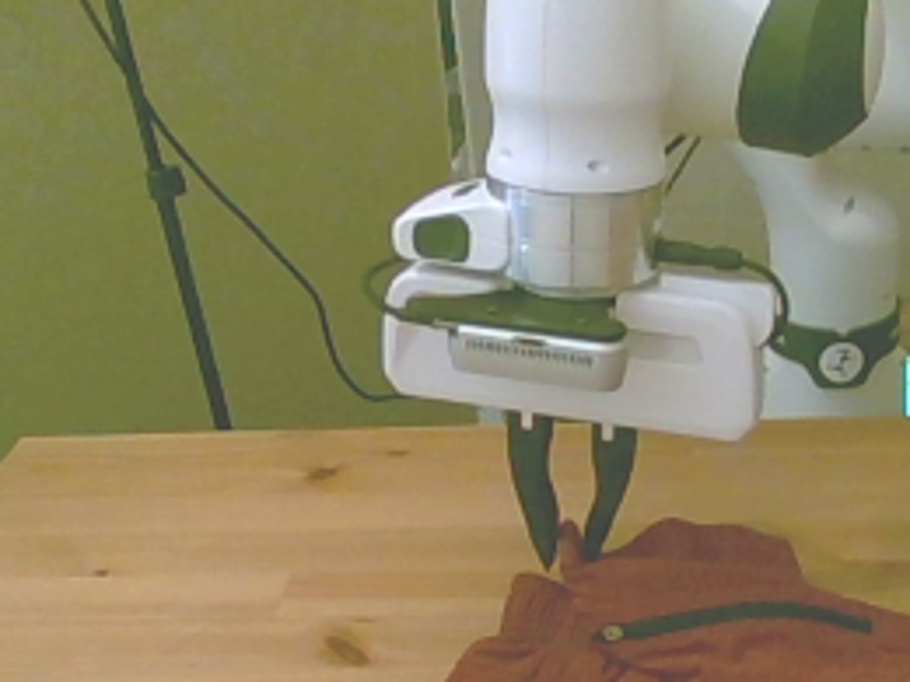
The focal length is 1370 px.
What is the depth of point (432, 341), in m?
0.710
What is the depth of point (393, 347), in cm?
71.7
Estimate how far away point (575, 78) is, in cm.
60.2
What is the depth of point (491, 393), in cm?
71.6
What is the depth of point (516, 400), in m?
0.715
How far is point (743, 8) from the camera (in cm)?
65.1
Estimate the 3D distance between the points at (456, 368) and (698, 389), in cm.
12.9
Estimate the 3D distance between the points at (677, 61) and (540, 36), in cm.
9.4
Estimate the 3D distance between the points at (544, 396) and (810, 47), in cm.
21.5
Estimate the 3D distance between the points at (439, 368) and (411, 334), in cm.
2.3
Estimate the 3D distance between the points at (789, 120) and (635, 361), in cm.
13.8
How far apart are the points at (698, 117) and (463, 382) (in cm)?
18.1
